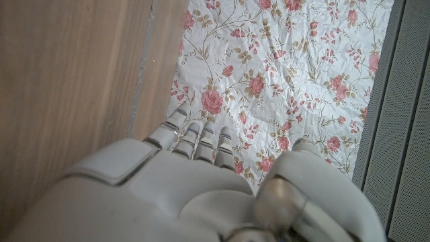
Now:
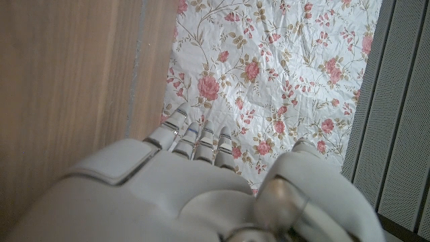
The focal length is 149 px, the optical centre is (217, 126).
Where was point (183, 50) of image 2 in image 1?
[188, 64]
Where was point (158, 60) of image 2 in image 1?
[162, 75]
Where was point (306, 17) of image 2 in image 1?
[311, 34]
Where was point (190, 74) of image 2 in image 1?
[194, 88]
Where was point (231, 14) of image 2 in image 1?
[237, 30]
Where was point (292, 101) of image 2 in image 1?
[297, 118]
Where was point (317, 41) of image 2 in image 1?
[323, 58]
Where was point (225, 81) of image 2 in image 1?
[229, 95]
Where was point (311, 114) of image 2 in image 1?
[316, 131]
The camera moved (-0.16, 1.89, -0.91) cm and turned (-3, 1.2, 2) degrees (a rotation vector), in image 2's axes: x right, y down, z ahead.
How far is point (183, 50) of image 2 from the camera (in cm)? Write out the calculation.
Match in image 1: (188, 64)
Lens distortion: small, but non-square pixels can throw off triangulation
Depth by eye ~ 51.3 cm
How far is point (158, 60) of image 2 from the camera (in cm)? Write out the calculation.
Match in image 1: (162, 75)
Lens distortion: small, but non-square pixels can throw off triangulation
Depth by eye ~ 37.2 cm
